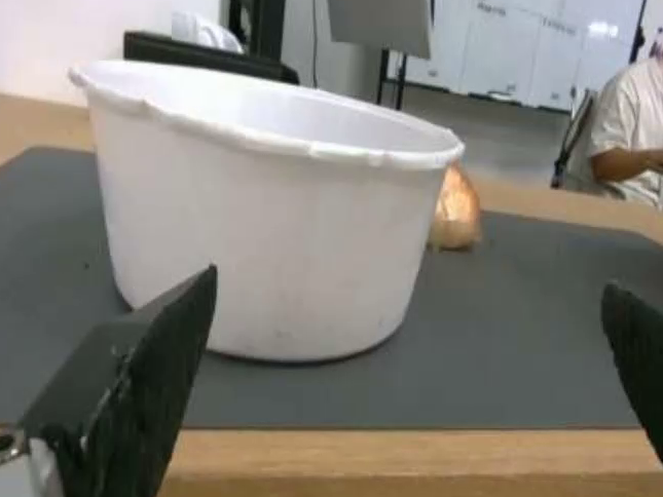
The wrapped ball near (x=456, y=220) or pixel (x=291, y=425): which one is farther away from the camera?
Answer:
wrapped ball near (x=456, y=220)
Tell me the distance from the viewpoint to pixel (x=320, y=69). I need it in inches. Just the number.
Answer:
115.9
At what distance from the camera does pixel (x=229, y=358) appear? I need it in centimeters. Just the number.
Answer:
27.7
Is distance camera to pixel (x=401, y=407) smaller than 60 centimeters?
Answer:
yes
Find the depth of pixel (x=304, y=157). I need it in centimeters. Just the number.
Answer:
22.5
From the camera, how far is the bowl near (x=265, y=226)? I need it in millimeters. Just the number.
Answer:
245
